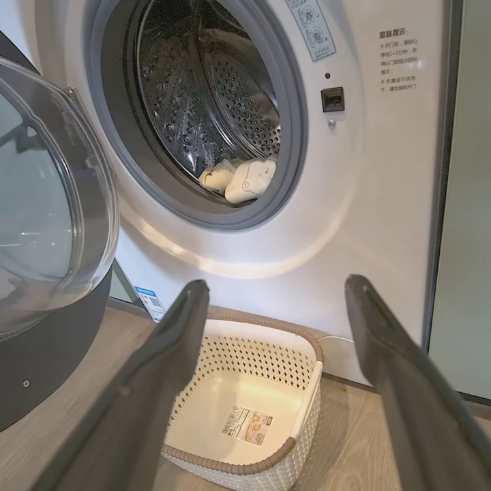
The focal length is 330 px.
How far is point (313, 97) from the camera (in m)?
0.332
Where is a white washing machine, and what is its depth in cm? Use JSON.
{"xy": [296, 82], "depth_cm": 32.9}
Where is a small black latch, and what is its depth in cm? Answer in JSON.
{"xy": [332, 94], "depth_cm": 32.1}
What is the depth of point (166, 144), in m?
0.572
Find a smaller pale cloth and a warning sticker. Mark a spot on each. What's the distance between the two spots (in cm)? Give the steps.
Smaller pale cloth: at (217, 174), depth ≈ 56.0 cm
Warning sticker: at (247, 423), depth ≈ 57.0 cm
Gap across the image ≈ 43.0 cm
Depth gap = 57.0 - 56.0 = 1.0 cm
Total distance = √(gap across the image² + depth gap²) = √(43.0² + 1.0²) = 43.0 cm
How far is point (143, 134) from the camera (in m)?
0.538
